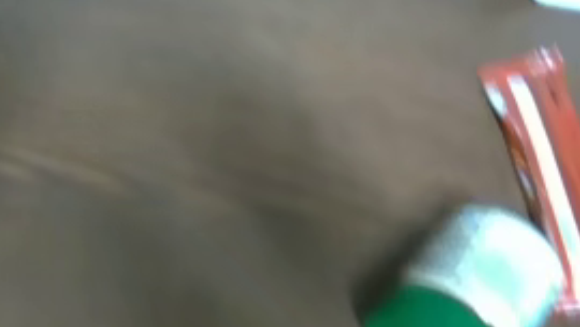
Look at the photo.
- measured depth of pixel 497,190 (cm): 44.6
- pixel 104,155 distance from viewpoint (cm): 41.7
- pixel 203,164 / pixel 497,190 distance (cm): 18.1
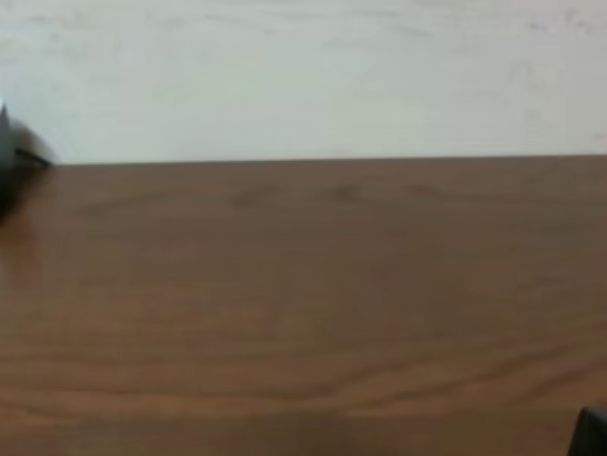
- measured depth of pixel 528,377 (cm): 34.3
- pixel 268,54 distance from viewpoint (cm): 54.9
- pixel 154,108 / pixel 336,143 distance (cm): 17.9
